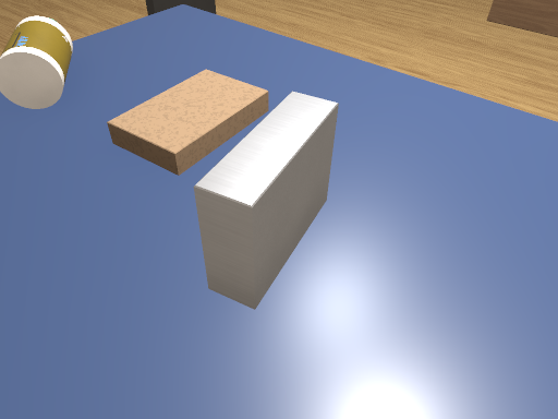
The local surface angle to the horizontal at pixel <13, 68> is 90°.
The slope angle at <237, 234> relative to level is 90°.
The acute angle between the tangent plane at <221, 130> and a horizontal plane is 89°.
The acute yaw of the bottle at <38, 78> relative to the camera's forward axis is 15°.
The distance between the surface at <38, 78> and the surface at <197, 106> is 0.184 metres.
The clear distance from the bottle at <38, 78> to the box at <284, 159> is 0.290 metres.
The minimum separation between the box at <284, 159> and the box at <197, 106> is 0.095 metres.
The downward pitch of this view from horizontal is 43°.
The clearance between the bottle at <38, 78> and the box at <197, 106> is 0.102 metres.
